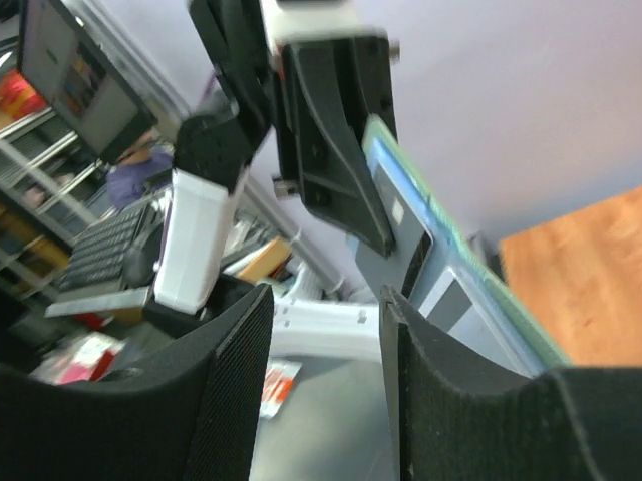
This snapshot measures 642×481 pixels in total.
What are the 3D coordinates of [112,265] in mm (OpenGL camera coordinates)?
(-313, -37, -666)

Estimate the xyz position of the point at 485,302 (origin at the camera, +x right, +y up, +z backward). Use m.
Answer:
(0.063, -0.024, -0.163)

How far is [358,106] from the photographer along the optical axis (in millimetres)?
239

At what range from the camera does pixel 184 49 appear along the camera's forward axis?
25.64 inches

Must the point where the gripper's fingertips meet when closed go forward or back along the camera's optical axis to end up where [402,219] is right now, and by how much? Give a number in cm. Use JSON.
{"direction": "forward", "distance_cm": 5.4}

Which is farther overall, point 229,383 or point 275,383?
point 275,383

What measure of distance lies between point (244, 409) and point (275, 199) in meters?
0.706

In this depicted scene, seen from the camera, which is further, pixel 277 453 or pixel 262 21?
pixel 277 453

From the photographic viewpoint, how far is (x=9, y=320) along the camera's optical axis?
3839mm

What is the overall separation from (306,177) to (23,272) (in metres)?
4.739

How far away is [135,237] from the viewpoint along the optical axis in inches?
25.37

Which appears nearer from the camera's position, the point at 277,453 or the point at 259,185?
the point at 277,453

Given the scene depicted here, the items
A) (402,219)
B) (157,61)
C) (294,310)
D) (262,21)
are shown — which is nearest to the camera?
(402,219)

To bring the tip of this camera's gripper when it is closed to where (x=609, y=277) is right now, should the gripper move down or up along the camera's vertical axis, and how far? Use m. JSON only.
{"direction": "down", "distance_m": 0.030}

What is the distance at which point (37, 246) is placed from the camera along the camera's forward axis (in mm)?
4093

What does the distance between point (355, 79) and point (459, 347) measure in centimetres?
18.5

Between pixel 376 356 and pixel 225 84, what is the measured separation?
32.7 cm

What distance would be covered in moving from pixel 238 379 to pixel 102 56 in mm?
559

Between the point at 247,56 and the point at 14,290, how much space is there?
472.6cm

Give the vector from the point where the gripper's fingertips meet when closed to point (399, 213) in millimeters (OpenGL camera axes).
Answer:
(36, 31, -55)

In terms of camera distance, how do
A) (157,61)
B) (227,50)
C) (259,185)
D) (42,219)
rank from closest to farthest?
(227,50)
(157,61)
(259,185)
(42,219)

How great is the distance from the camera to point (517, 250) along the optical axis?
68.4cm

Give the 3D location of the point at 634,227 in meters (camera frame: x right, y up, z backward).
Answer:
(0.436, 0.018, -0.572)

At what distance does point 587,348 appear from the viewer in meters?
0.498

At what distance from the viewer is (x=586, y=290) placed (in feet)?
1.818

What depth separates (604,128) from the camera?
61.0 cm

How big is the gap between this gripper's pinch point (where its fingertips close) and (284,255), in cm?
82.1
